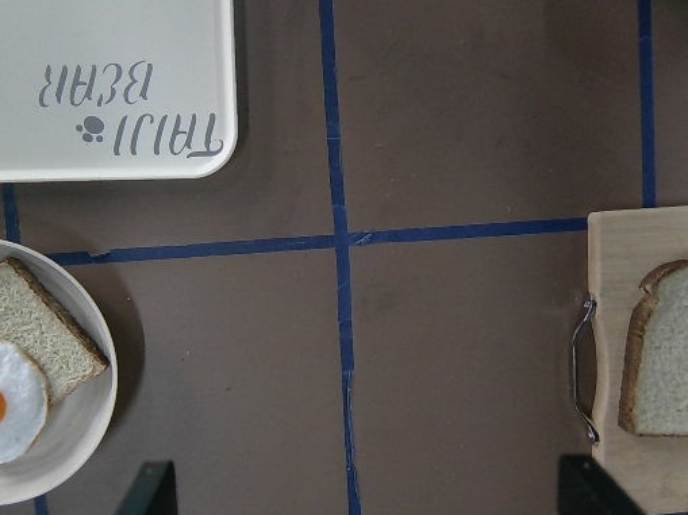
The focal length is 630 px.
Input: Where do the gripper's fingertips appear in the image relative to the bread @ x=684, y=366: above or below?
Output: below
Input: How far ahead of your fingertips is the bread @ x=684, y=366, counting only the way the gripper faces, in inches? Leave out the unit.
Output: 11.8
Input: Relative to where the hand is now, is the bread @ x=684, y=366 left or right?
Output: right
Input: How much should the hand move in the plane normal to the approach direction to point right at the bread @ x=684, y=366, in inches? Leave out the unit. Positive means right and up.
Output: 10.2, -2.6
